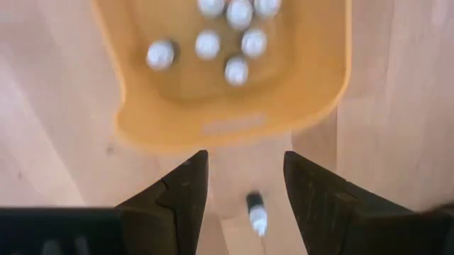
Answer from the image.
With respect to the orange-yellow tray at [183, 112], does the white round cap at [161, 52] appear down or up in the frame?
Up
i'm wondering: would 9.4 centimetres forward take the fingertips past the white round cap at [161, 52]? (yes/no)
Yes
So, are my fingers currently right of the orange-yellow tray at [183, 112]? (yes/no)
Yes
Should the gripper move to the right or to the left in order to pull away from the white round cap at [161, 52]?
Right
